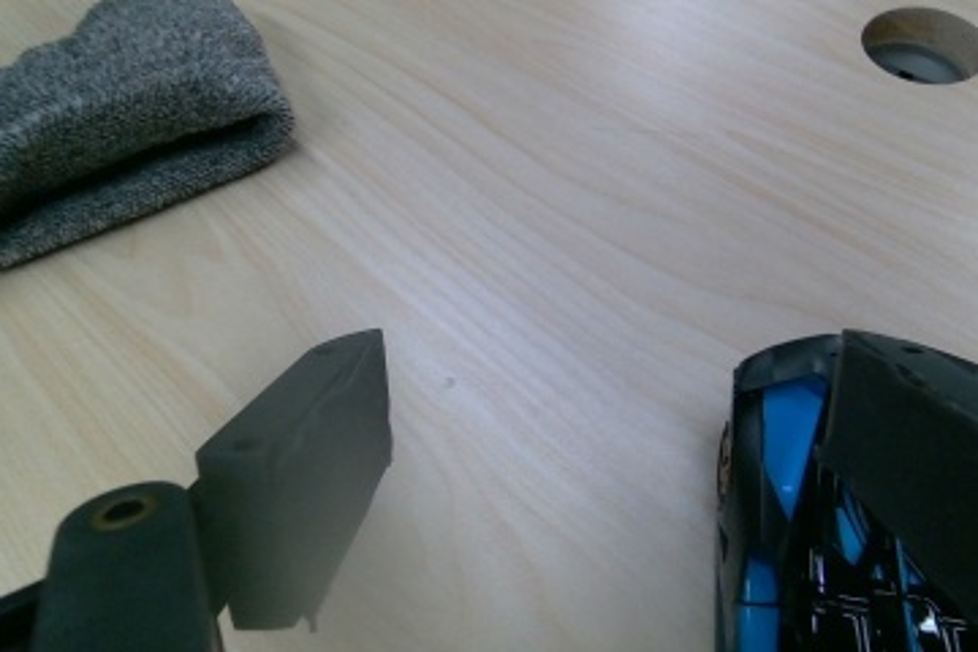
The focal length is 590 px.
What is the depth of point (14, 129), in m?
0.200
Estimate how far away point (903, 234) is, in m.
0.201
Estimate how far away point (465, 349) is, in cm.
19.4
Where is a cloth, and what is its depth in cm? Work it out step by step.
Position in the image: (137, 112)
Opposite edges: (74, 37), (147, 213)
Size in the image = sqrt((147 - 74)^2 + (213 - 37)^2) = 191 px
Actual size: about 6.8 cm
Depth = focal length * actual size / size in the image = 590 * 6.8 / 191 = 21.0 cm
